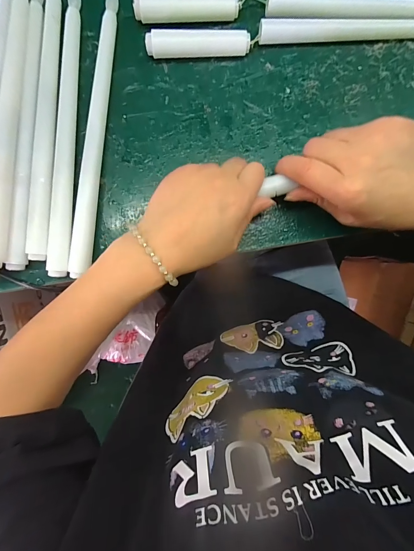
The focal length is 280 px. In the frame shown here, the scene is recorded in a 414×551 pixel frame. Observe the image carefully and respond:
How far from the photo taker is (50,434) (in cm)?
22.1

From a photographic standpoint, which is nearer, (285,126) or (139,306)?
(285,126)

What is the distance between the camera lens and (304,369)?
0.972 feet

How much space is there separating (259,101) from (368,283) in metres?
0.761

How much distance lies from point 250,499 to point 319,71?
0.338 meters

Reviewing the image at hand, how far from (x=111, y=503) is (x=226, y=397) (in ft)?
0.384

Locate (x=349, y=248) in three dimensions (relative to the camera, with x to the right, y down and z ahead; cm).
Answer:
(58.0, -11.3, 116.8)

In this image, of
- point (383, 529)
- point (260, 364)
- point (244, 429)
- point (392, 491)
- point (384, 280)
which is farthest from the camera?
point (384, 280)

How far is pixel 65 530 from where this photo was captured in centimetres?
17.1

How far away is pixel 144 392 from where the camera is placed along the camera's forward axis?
1.030 feet

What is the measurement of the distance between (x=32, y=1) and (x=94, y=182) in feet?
0.517

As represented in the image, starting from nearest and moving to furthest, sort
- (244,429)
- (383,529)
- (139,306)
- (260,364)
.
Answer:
1. (383,529)
2. (244,429)
3. (260,364)
4. (139,306)

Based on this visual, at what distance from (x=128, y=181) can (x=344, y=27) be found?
0.755 feet

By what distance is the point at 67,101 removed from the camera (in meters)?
0.249

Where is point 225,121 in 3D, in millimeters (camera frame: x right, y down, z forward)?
(17, -142, 259)

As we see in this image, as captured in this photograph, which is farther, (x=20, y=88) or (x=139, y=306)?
(x=139, y=306)

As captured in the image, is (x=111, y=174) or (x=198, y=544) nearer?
(x=198, y=544)

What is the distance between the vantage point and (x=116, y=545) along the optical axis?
0.171m

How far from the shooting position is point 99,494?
0.198m

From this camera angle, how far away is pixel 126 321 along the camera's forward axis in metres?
0.926

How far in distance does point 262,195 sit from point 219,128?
81 mm

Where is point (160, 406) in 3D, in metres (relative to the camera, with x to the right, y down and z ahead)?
(-0.049, 0.138, 0.300)

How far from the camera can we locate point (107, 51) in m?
0.247
